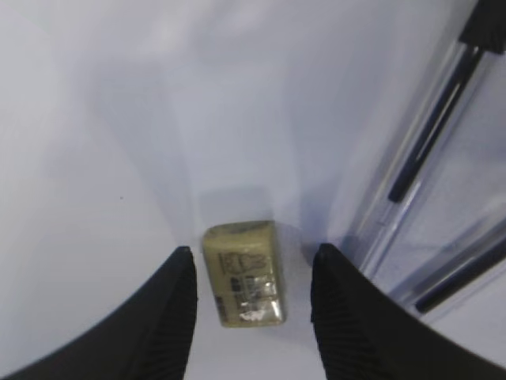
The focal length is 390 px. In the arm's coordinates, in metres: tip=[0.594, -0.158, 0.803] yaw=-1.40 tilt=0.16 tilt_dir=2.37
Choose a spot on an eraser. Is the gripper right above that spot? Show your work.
Eraser: pixel (243, 271)
Spot straight below the gripper: (250, 256)
Gap right in the image ≈ -0.001 m
Gap up in the image ≈ -0.003 m
Image right, in the arm's axes = (cos(yaw), sin(yaw)) = (cos(-1.40), sin(-1.40)) = (0.170, -0.985)
Image up, in the arm's axes = (-sin(yaw), cos(yaw)) = (0.985, 0.170)
Move = gap right · image right + gap up · image up = -0.001 · (0.170, -0.985) + (-0.003) · (0.985, 0.170) = (-0.003, 0.000) m
New position = tip + move = (0.594, -0.158) + (-0.003, 0.000) = (0.591, -0.158) m
Distance to move = √((-0.003)² + 0.000²) = 0.003 m
Lined up (within 0.02 m)? 0.003 < 0.02, so yes
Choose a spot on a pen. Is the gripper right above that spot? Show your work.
Pen: pixel (431, 151)
Spot straight below the gripper: (250, 256)
Gap right in the image ≈ 0.050 m
Gap up in the image ≈ 0.034 m
Image right, in the arm's axes = (cos(yaw), sin(yaw)) = (cos(-1.40), sin(-1.40)) = (0.170, -0.985)
Image up, in the arm's axes = (-sin(yaw), cos(yaw)) = (0.985, 0.170)
Move = gap right · image right + gap up · image up = 0.050 · (0.170, -0.985) + 0.034 · (0.985, 0.170) = (0.042, -0.043) m
New position = tip + move = (0.594, -0.158) + (0.042, -0.043) = (0.636, -0.201) m
Distance to move = √(0.042² + (-0.043)²) = 0.060 m
Lined up (within 0.02 m)? 0.060 ≥ 0.02, so no
